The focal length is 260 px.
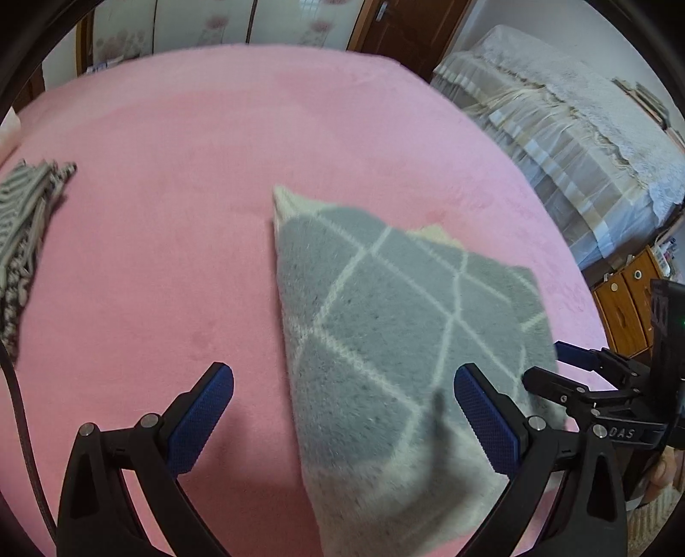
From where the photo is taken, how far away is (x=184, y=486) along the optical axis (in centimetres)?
11.7

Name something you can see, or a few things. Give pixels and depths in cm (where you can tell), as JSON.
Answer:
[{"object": "bed", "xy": [180, 239], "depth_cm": 20.8}, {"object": "striped garment", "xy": [25, 223]}, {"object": "sweater", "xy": [385, 342]}]

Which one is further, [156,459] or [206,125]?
[206,125]

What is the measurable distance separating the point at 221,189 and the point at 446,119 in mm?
625

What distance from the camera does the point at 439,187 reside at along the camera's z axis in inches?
13.97

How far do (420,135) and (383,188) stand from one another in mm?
247

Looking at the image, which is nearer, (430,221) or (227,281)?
(227,281)

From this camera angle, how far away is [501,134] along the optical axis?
915mm

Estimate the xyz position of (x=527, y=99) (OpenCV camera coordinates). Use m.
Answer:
(0.864, -0.875, 0.737)

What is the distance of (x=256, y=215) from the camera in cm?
24.5

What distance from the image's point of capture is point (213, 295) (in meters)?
0.19

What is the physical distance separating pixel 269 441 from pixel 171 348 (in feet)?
0.31

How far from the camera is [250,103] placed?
39.5 centimetres

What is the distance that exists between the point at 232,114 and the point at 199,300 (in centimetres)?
36.9

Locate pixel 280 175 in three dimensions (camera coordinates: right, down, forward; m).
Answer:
(-0.072, -0.136, 0.290)

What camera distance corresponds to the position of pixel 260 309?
0.636 ft

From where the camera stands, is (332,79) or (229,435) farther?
(332,79)

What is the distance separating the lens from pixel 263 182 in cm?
27.8
